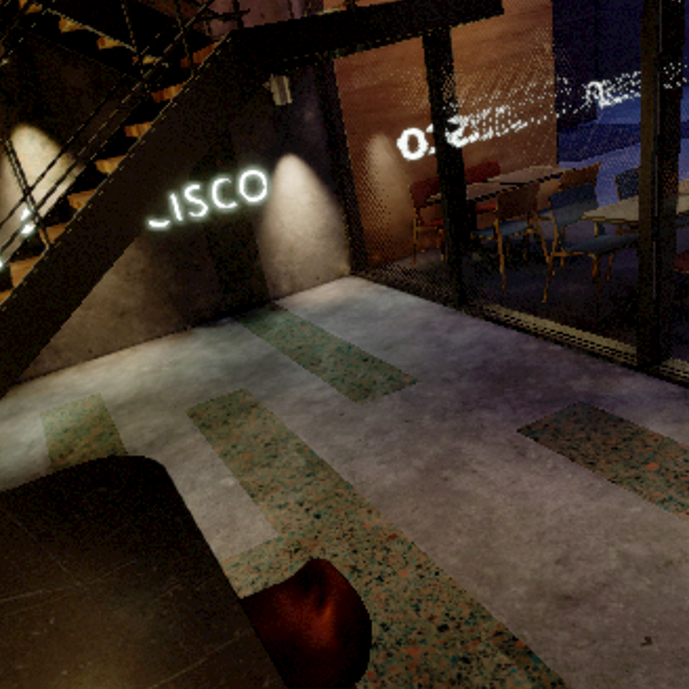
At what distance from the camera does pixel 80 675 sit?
105 cm

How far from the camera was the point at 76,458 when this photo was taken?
460 centimetres

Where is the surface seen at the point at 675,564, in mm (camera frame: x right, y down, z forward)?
(1343, 899, 2649)

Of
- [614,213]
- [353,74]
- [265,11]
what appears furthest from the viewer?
[353,74]

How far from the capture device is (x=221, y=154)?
266 inches

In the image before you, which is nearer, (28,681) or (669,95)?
(28,681)

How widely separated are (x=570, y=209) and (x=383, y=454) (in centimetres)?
283

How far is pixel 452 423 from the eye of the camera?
409cm

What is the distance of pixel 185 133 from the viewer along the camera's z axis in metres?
3.77

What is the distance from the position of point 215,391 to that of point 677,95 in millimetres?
3574

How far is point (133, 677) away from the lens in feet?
3.36

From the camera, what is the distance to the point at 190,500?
3801 mm

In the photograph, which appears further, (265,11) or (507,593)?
(265,11)

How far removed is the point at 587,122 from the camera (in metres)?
19.0

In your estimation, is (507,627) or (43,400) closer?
(507,627)

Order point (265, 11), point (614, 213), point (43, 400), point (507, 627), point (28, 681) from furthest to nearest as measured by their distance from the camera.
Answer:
point (265, 11), point (43, 400), point (614, 213), point (507, 627), point (28, 681)

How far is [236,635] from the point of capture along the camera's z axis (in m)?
1.07

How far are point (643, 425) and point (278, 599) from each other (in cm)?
278

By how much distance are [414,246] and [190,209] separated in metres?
2.37

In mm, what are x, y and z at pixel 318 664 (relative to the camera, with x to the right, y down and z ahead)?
(-56, 681, 1349)

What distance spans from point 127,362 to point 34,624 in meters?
5.38

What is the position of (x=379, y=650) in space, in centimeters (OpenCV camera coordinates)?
(14, 120, 250)

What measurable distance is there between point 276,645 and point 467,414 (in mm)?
2881
